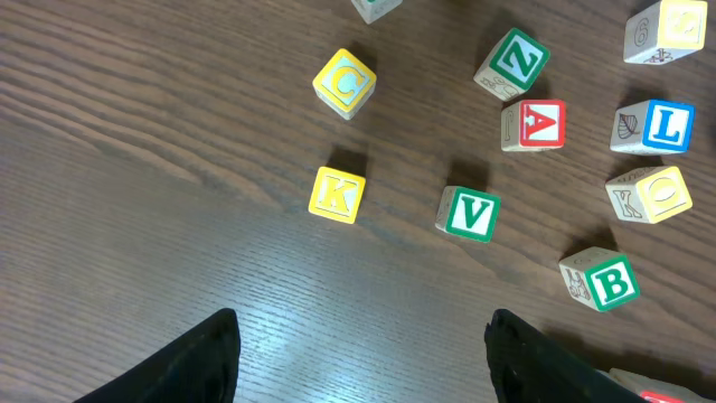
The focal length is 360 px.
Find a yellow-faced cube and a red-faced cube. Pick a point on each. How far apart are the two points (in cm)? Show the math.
Yellow-faced cube: at (339, 186), depth ≈ 22.6 cm
Red-faced cube: at (535, 118), depth ≈ 22.6 cm
Difference across the image ≈ 13.0 cm
Depth difference = 22.6 − 22.6 = 0.0 cm
Total distance = √(difference across the image² + depth difference²) = √(13.0² + 0.0²) = 13.0 cm
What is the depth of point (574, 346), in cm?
26.4
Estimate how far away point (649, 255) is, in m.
0.262
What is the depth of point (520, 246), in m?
0.260
